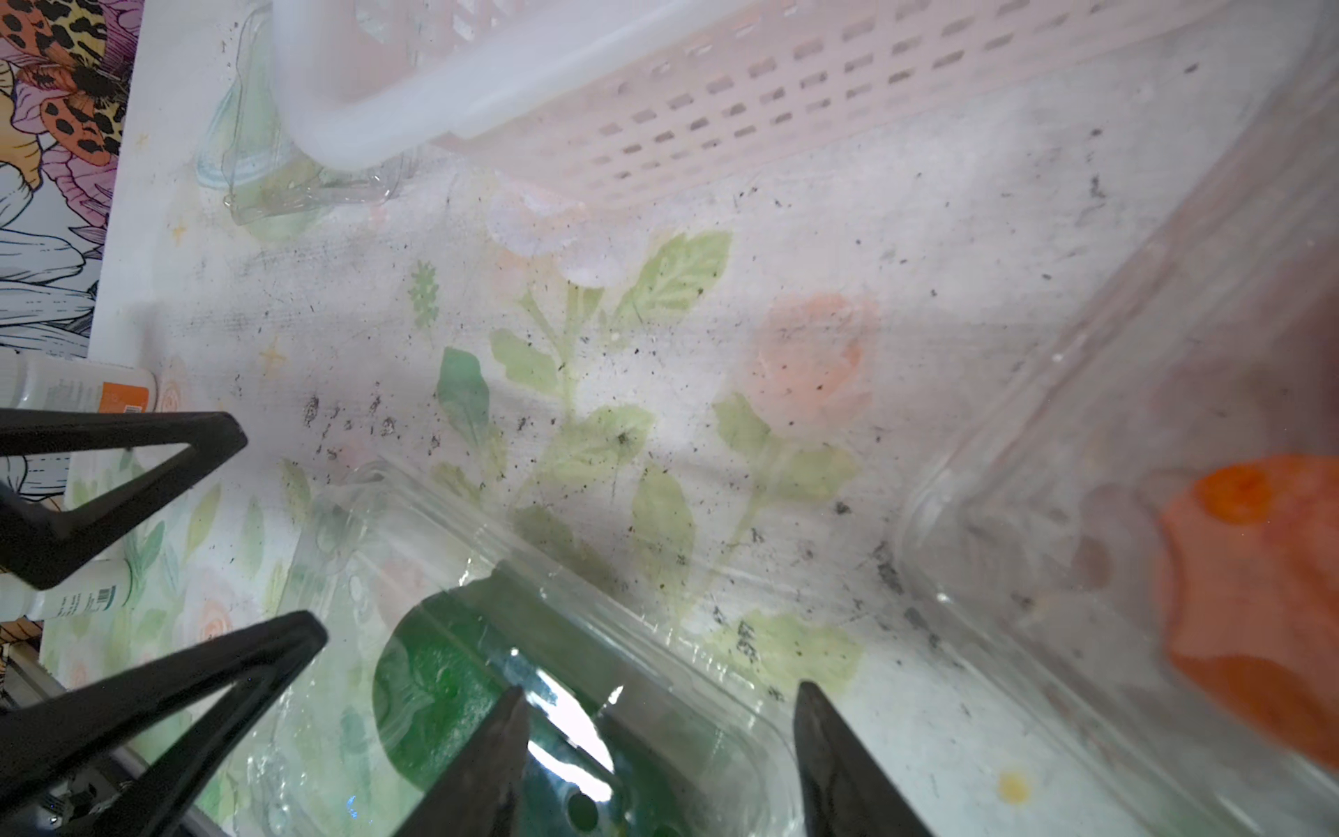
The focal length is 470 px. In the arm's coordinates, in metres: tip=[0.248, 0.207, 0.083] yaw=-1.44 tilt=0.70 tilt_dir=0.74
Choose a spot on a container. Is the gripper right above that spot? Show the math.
Container: pixel (853, 62)
Going straight down, the gripper lands at: (753, 612)
Offset right in the image ≈ 0.038 m
Offset up in the image ≈ 0.145 m
Image right, in the arm's axes = (cos(yaw), sin(yaw)) = (cos(-1.44), sin(-1.44)) = (0.130, -0.991)
Image up, in the arm's axes = (-sin(yaw), cos(yaw)) = (0.991, 0.130)
Move = offset right · image right + offset up · image up = 0.038 · (0.130, -0.991) + 0.145 · (0.991, 0.130) = (0.149, -0.019) m
Goal = tip + move = (0.248, 0.207) + (0.149, -0.019) = (0.397, 0.188) m
Length of the move = √(0.149² + (-0.019)²) = 0.150 m
Lined up (within 0.02 m)? 0.150 ≥ 0.02, so no
